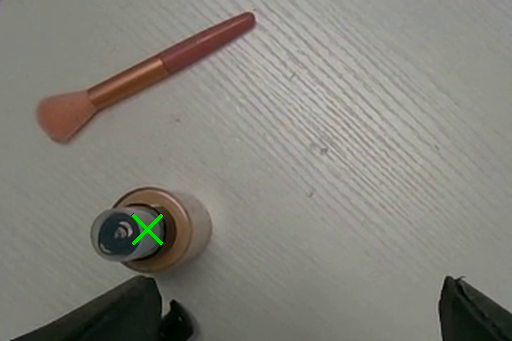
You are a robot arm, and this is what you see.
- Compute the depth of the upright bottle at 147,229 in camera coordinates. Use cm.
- 21.7 centimetres.
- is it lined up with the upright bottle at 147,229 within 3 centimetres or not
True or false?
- False.
